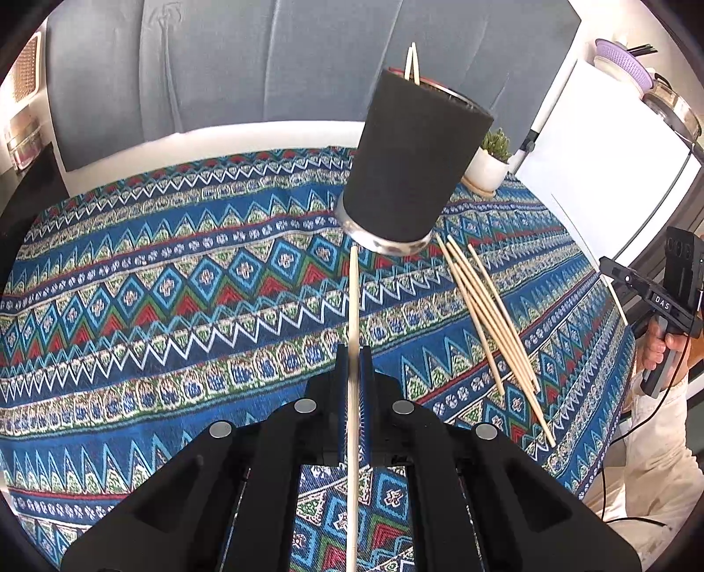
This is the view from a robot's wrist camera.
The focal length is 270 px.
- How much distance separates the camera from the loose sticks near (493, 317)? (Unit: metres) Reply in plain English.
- The camera is 0.255 metres from the loose sticks near (493, 317).
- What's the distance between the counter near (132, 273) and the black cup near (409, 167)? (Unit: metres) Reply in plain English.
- It's about 0.259 metres.
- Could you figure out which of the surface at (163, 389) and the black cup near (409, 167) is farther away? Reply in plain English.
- Looks like the black cup near (409, 167).
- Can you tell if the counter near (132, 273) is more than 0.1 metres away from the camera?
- Yes
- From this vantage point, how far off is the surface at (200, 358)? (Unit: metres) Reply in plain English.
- Its depth is about 0.167 metres.
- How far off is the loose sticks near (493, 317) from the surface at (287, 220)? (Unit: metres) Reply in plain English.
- Looks like 0.233 metres.
